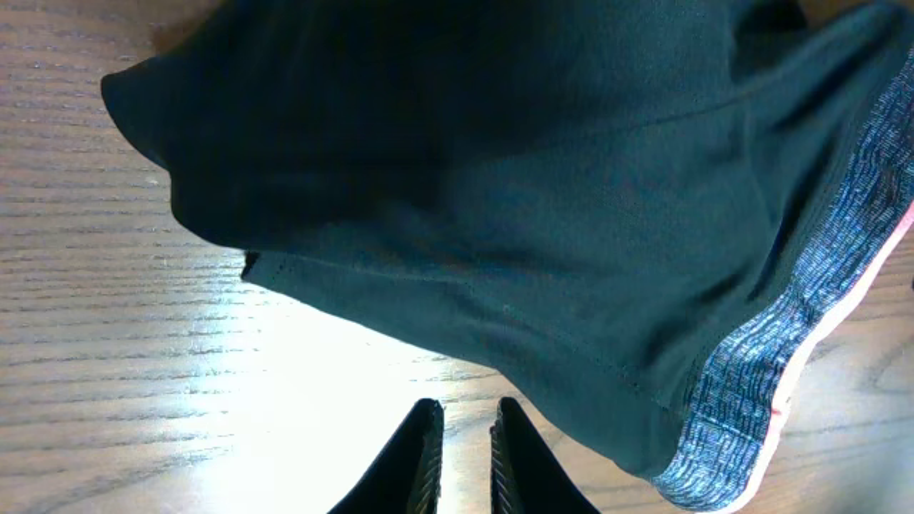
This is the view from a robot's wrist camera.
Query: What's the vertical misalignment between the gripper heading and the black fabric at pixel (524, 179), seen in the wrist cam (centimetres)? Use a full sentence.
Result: The up/down offset of the black fabric at pixel (524, 179) from the tool axis, in the tool frame, is 2.5 cm up.
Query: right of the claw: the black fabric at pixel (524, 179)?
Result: Yep
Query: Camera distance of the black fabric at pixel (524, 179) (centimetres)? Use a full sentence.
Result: The black fabric at pixel (524, 179) appears at a camera distance of 16.3 cm.
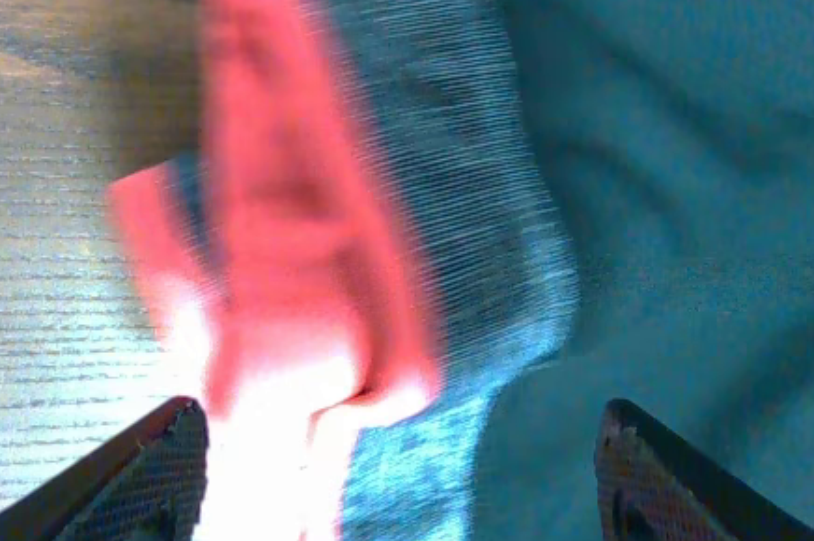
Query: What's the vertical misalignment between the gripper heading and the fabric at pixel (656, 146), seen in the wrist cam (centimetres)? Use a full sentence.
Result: The up/down offset of the fabric at pixel (656, 146) from the tool axis, in the tool frame, is 1.4 cm up.
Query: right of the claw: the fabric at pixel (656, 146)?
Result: Yep
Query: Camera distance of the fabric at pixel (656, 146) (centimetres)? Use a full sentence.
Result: The fabric at pixel (656, 146) appears at a camera distance of 17.1 cm.
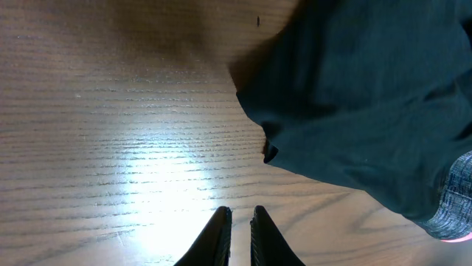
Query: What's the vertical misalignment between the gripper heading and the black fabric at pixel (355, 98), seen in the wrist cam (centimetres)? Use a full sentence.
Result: The up/down offset of the black fabric at pixel (355, 98) from the tool axis, in the tool frame, is 1.4 cm up.
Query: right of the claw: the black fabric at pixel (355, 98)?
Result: Yep
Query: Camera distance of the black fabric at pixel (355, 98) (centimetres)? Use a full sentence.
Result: The black fabric at pixel (355, 98) appears at a camera distance of 18.9 cm.
